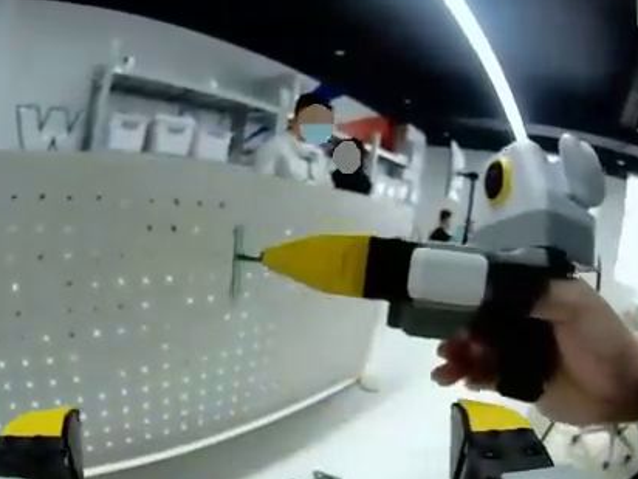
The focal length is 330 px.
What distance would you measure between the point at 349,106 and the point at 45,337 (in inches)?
177.54

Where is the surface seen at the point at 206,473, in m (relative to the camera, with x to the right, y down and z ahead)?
(-0.132, 0.303, 0.329)

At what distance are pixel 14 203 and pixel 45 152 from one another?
4.9 cm

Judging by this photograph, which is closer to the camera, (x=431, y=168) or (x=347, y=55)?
(x=347, y=55)

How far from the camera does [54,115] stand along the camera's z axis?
5.953 feet

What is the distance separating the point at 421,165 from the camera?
17.002 feet

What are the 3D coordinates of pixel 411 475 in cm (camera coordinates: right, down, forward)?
(15.5, 34.4, 38.8)

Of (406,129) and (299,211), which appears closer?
(299,211)

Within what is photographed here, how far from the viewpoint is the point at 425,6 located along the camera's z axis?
2.22m

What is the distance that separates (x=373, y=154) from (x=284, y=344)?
12.044 ft

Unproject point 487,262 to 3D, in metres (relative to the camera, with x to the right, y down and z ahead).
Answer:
(0.068, 0.008, 0.120)

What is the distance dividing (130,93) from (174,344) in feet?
8.49

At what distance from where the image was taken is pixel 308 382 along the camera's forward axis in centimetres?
52.9

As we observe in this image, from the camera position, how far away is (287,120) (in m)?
2.76

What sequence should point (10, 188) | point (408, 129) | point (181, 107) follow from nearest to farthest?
point (10, 188) → point (181, 107) → point (408, 129)

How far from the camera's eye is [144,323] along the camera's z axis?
11.35 inches

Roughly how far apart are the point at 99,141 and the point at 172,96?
2.900ft

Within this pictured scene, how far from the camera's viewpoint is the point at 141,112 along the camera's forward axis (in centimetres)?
228.3

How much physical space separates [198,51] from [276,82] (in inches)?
32.27

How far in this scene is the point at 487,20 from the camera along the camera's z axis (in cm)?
218.9

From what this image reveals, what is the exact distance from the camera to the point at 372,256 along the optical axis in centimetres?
13.5

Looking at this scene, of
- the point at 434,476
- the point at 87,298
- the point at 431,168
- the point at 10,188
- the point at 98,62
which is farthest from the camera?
the point at 431,168

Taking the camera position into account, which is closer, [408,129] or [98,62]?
[98,62]
